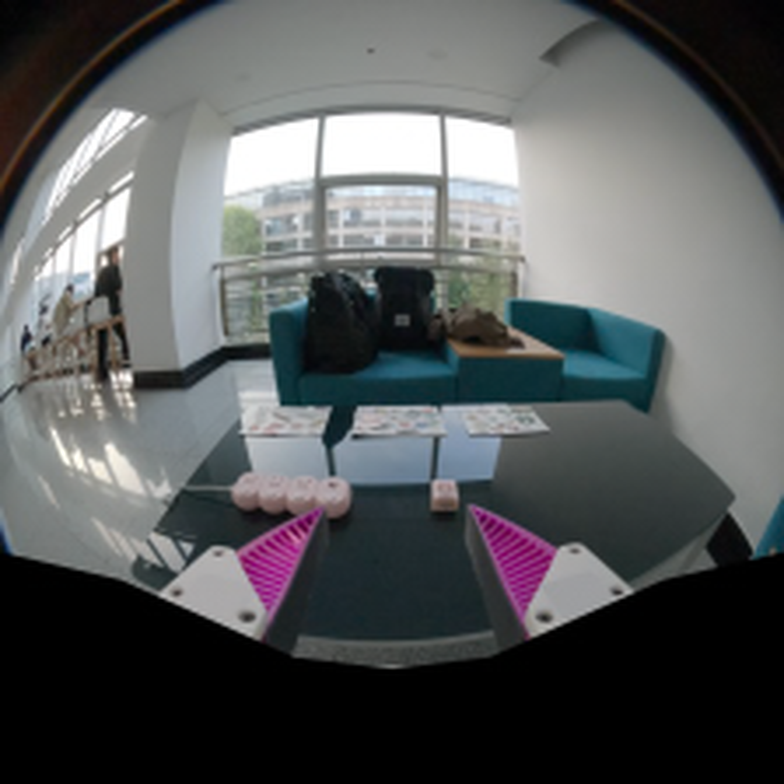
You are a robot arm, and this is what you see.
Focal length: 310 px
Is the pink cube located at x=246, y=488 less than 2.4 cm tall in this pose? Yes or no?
No.
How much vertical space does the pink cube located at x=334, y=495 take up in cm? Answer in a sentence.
It stands 3.6 cm high.
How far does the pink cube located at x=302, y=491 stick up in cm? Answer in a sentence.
It stands 3.7 cm high.
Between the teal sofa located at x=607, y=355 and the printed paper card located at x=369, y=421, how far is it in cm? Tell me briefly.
About 149.9 cm apart.
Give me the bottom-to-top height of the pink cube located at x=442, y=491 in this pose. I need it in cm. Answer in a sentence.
It's 3.2 cm tall.
